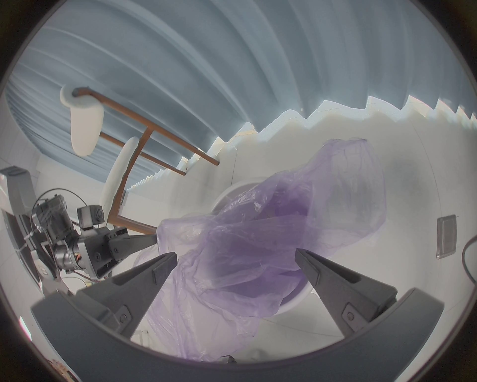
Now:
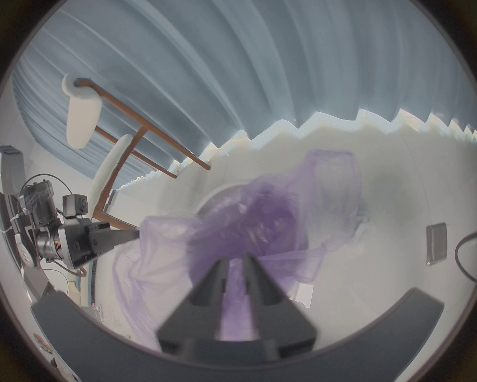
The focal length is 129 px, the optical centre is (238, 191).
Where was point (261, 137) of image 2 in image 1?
[269, 129]
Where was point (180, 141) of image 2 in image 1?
[186, 138]
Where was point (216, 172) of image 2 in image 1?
[225, 166]
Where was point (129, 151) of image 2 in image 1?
[136, 153]
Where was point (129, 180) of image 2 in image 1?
[139, 180]
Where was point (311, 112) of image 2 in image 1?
[319, 102]
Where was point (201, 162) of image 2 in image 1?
[210, 158]
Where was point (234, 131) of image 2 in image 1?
[240, 124]
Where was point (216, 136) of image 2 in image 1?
[223, 130]
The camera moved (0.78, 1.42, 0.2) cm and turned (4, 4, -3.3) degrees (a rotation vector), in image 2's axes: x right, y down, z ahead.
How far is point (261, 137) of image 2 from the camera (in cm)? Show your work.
Match in image 1: (269, 129)
Lens distortion: small
Without the rotation = (269, 129) rotated by (-4, -4, 3.3) degrees = (262, 142)
Shift in y = 142 - 137 = 5 px, too small to triangulate
Depth by eye ≈ 58.3 cm
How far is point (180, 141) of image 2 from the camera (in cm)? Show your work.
Match in image 1: (186, 138)
Lens distortion: too large to triangulate
Depth by eye ≈ 64.5 cm
